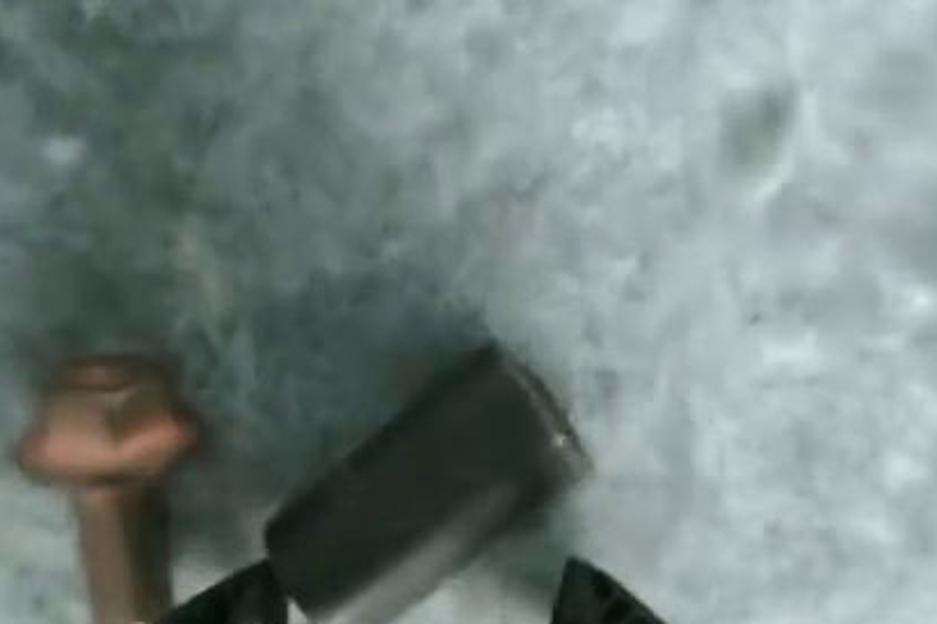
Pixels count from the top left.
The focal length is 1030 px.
Question: What's the physical length of the short black sleeve at 421,488 (centimeters)?
Answer: About 3.6 cm.

Question: how far the short black sleeve at 421,488 from the copper bolt at 110,469
I need it in centimeters.
Answer: Best guess: 3.7 cm.

Question: Looking at the picture, what's the actual width of the short black sleeve at 421,488 (centimeters)?
Answer: About 1.8 cm across.

Question: Estimate depth: the short black sleeve at 421,488. I need it in centimeters.
Answer: Its depth is about 11.2 cm.

Question: Along the viewing direction, how far away is the copper bolt at 110,469 (centimeters)?
Answer: Roughly 12.0 cm from the viewpoint.

